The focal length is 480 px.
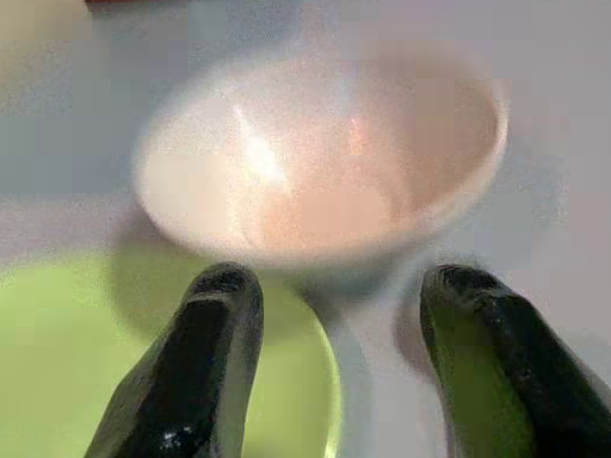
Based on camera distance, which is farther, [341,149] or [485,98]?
[341,149]

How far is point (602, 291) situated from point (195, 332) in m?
0.178

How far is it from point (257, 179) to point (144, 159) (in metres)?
0.061

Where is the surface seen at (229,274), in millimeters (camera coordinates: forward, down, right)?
(91, 9, -14)

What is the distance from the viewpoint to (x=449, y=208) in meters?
0.160

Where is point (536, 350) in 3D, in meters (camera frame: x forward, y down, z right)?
(0.066, 0.017, 0.032)

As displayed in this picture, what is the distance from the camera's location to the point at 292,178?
0.855 feet

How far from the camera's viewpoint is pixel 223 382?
0.065 metres

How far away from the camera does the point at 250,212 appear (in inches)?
9.78

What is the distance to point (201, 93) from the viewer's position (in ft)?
0.823

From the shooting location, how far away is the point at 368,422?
168mm

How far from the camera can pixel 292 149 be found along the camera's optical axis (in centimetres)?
26.5

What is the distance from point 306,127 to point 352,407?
6.00 inches

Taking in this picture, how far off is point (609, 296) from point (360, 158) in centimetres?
12.8

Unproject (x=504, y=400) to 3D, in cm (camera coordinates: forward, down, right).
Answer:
(6.6, 2.3, 2.7)

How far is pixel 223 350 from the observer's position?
0.223 ft

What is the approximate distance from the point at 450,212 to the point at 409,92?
98 millimetres

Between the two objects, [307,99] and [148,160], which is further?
[307,99]

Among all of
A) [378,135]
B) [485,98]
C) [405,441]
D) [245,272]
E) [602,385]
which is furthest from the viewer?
[378,135]

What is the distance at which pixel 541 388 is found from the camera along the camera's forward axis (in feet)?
0.202

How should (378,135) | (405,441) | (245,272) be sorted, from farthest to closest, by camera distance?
(378,135) → (405,441) → (245,272)

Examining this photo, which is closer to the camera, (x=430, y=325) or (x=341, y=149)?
(x=430, y=325)

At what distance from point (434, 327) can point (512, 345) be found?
30mm
